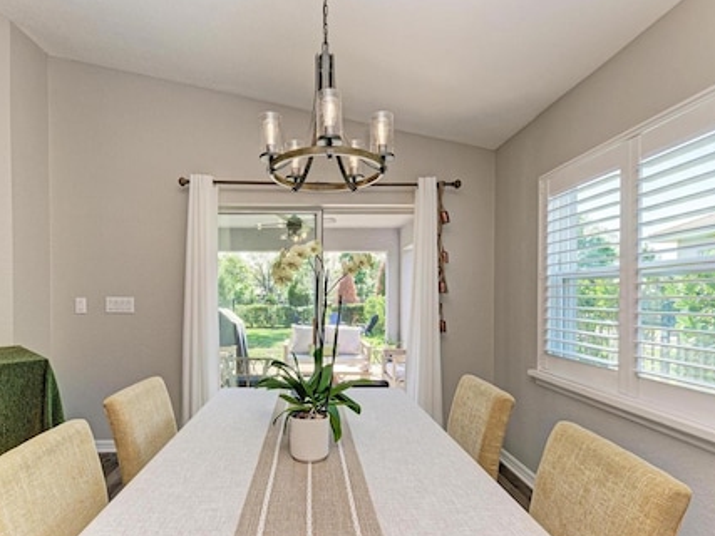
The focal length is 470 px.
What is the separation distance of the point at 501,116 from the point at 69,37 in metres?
2.78

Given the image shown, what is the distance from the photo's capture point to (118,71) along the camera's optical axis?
10.9ft

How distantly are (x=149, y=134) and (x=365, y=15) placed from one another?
6.24 ft

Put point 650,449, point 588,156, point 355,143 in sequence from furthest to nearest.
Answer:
point 588,156
point 650,449
point 355,143

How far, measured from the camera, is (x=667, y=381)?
1940mm

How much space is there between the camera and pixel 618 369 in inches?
87.6

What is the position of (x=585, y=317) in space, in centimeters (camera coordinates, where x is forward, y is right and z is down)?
(254, 115, 26)

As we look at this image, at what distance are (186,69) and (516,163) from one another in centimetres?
229

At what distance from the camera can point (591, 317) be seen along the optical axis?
2.48m

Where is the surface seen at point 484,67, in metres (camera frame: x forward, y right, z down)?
(2.54, 0.63, -1.01)

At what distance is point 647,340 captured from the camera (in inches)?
81.1

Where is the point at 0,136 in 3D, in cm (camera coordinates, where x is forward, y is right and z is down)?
(273, -219, -80)

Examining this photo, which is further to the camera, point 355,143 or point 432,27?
point 432,27

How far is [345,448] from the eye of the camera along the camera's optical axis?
4.69 ft

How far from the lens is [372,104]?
3182 mm

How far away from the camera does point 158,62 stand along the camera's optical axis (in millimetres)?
3108

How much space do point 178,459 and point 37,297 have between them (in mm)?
2456

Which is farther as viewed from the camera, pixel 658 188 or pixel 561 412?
pixel 561 412

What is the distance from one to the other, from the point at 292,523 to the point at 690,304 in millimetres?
1673

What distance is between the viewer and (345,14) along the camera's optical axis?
224 centimetres

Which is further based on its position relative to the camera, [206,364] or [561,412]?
[206,364]

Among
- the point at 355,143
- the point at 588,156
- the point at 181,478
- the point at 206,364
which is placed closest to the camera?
the point at 181,478

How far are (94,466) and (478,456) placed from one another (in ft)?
4.11
